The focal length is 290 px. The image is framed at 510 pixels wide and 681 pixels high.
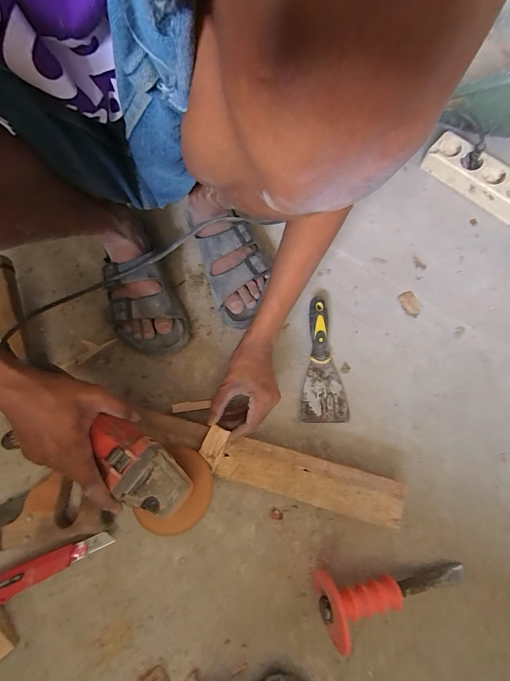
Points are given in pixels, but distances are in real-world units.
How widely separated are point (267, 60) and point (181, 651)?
1.827 ft

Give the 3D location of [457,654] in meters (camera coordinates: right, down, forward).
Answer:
(0.256, 0.397, 0.361)

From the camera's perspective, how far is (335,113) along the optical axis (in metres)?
0.097

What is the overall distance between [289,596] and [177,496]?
0.737 feet

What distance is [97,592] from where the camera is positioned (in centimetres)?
38.0

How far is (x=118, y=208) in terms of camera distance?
43.5cm

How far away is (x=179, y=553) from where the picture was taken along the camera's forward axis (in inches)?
15.39

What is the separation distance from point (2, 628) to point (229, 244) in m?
0.588

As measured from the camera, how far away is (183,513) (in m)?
0.352

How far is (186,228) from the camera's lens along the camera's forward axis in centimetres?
55.3

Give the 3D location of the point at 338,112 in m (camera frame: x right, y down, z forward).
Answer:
(0.027, -0.073, 0.097)

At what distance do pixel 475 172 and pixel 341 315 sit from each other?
1.154 feet

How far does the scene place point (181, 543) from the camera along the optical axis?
1.292ft

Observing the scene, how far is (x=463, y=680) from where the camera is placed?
0.354 m

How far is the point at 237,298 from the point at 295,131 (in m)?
0.368

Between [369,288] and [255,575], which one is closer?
[255,575]

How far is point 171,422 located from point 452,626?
0.450m

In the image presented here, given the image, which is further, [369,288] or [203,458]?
[369,288]

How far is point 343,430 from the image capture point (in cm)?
44.3

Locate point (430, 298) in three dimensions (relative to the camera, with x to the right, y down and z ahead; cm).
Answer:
(29.6, -7.0, 50.3)
